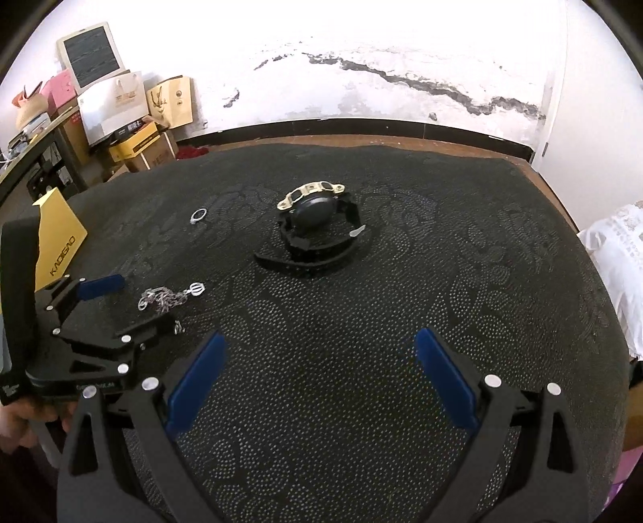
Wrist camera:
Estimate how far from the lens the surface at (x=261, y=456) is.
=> ~4 in
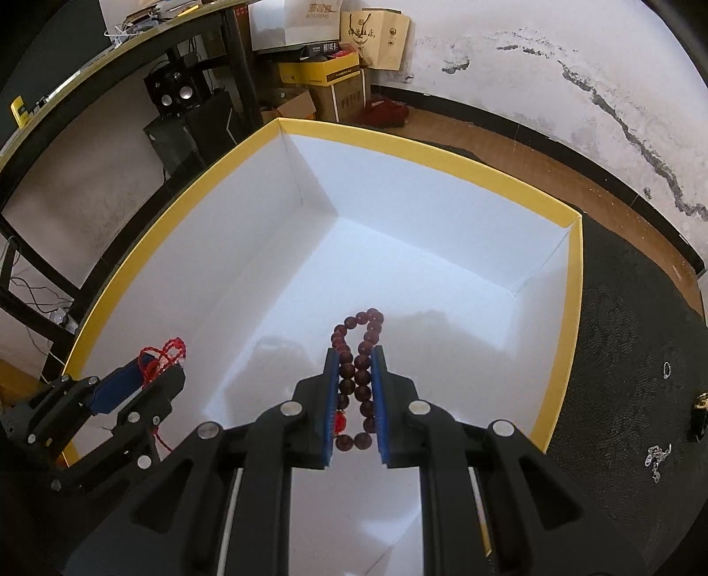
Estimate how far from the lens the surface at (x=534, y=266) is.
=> ~7 in
